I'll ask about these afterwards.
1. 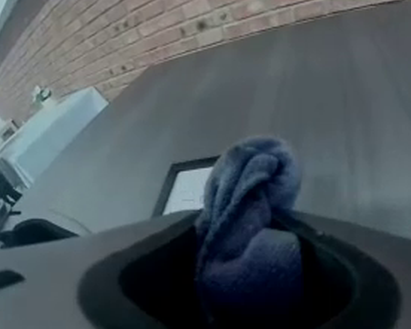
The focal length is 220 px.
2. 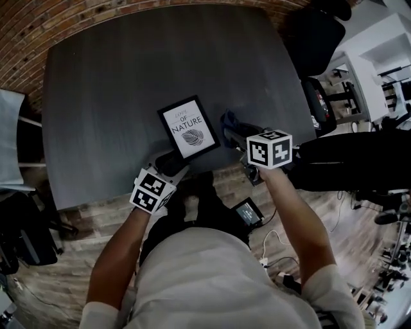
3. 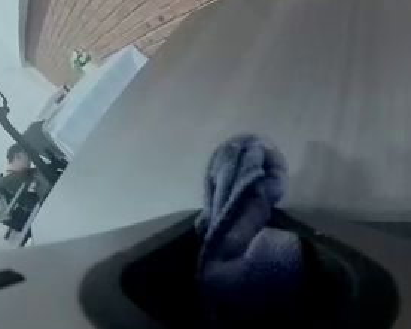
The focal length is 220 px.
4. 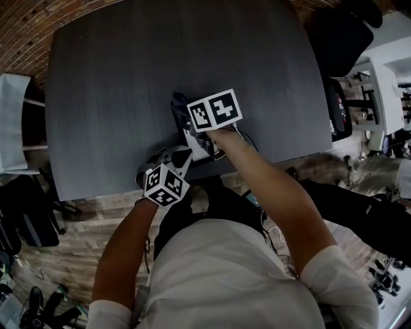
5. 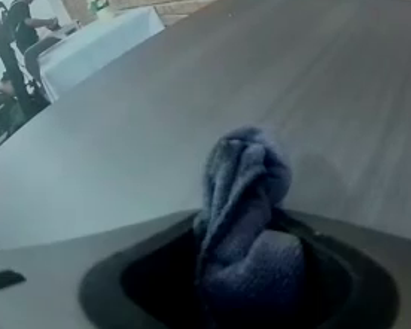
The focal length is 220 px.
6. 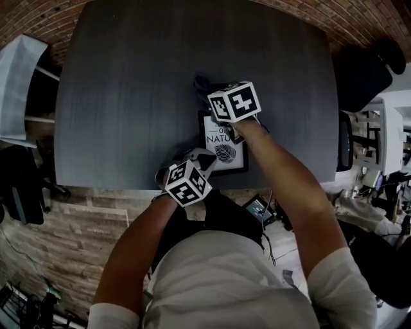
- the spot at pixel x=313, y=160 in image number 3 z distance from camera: 16.6 cm.
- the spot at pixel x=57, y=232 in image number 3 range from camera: 38.7 cm.
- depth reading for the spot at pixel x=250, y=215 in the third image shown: 9.6 cm.
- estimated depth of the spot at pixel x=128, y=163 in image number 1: 44.1 cm.
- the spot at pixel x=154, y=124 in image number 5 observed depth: 27.5 cm.
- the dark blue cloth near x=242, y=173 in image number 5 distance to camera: 9.9 cm.
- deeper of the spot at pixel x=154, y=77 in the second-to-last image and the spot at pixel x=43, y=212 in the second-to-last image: The spot at pixel x=154, y=77 in the second-to-last image.
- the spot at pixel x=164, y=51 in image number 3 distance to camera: 57.0 cm.
